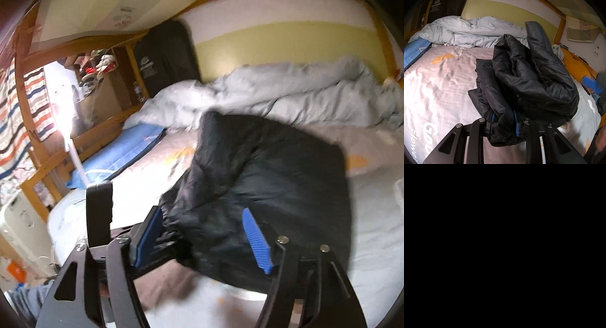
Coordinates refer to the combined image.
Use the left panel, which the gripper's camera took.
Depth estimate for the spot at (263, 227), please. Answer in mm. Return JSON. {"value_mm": 85}
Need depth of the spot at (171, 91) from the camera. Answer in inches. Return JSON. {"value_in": 31.9}
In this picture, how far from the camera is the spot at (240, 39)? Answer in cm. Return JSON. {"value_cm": 70.3}
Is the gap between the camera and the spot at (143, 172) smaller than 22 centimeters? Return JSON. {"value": false}
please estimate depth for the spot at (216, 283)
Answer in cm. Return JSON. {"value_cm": 18.4}
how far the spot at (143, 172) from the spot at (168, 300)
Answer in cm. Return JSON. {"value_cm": 45.1}
